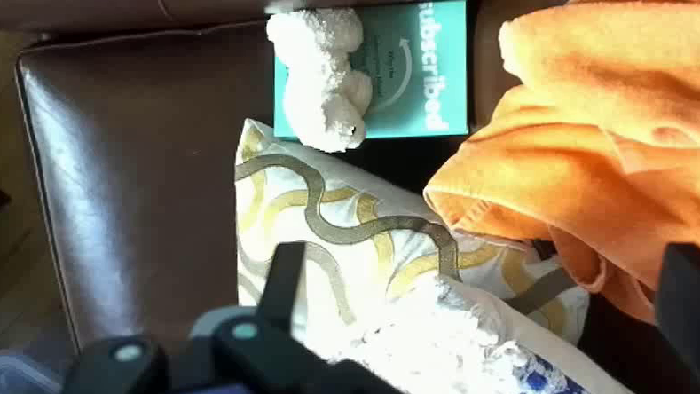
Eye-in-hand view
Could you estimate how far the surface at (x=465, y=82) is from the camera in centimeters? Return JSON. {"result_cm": 75.7}
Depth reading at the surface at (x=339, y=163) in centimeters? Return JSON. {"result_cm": 78.9}
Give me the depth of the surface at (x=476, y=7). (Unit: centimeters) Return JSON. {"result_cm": 76.4}
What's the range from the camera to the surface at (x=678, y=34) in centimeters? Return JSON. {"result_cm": 51.4}
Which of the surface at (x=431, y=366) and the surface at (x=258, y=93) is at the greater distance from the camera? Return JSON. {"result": "surface at (x=258, y=93)"}
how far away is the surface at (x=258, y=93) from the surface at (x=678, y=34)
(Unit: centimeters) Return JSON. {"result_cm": 49.1}
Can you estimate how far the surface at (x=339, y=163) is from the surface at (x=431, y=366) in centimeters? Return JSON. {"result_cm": 32.0}
